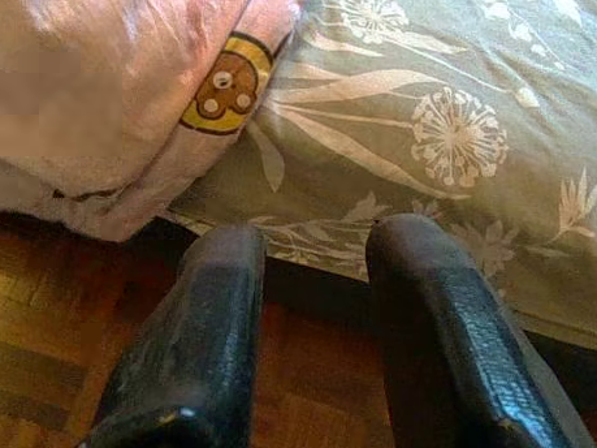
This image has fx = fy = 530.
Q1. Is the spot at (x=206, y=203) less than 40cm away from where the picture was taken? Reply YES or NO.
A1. NO

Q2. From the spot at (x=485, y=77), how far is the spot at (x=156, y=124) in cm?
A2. 29.0cm

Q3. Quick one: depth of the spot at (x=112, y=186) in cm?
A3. 43.5cm

